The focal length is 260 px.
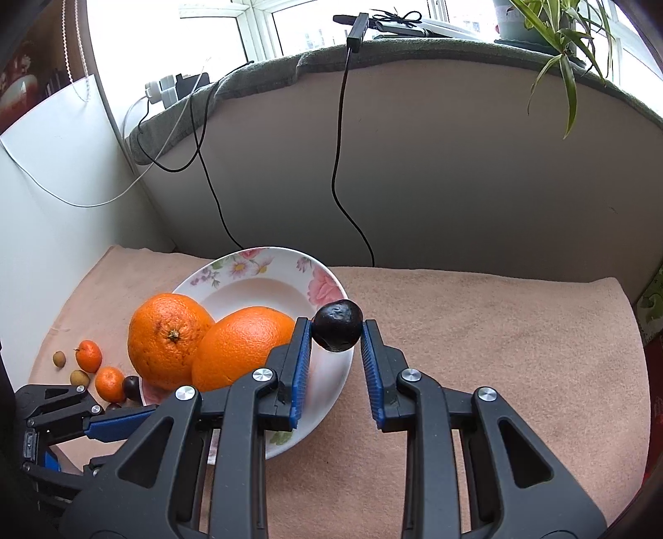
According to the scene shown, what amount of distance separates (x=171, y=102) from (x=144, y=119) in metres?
0.11

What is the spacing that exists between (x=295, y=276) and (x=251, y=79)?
25.5cm

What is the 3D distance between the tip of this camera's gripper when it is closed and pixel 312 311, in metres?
0.06

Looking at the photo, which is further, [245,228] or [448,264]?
[245,228]

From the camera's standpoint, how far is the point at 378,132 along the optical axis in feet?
0.86

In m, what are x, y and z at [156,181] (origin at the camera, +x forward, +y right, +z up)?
(0.431, -0.378, 0.172)

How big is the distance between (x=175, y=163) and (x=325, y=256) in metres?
0.33

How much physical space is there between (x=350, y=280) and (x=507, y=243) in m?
0.26

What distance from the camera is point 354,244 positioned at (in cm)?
39.3

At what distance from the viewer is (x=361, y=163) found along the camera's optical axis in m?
0.30

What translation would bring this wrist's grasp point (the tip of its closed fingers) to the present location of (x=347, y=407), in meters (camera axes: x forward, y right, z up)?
(0.014, 0.008, -0.056)

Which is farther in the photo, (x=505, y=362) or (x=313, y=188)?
(x=313, y=188)

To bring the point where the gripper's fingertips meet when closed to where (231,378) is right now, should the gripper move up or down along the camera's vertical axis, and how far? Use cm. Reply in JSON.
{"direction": "down", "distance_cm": 2.0}

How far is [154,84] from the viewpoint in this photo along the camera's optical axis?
29.5 centimetres

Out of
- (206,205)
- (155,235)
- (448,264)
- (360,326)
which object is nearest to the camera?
(360,326)

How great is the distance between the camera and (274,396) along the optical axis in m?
0.07

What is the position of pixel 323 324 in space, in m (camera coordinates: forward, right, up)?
(0.112, -0.005, -0.028)

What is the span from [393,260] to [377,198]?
0.362 ft

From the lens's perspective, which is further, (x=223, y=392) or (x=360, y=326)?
(x=360, y=326)

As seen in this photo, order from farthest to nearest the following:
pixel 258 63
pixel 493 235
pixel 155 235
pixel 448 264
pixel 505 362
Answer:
pixel 155 235 → pixel 448 264 → pixel 493 235 → pixel 258 63 → pixel 505 362

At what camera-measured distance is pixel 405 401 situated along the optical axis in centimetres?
7.0

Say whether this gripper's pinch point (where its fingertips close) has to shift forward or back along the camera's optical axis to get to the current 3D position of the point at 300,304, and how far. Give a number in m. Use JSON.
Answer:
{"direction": "forward", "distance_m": 0.062}

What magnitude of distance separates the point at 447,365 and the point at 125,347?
319 mm

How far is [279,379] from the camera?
77 millimetres

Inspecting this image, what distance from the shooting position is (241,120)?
29.1 cm

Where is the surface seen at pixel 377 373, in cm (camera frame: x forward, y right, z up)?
(8.1, 1.5, -3.8)

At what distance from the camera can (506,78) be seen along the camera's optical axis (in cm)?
16.9
